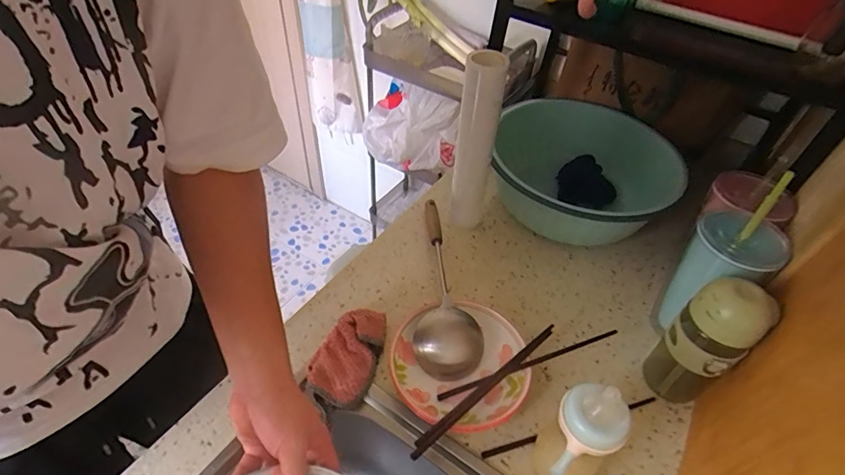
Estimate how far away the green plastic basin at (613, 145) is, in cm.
81.5
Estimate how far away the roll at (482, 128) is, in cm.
70.8
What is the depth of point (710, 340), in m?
0.51
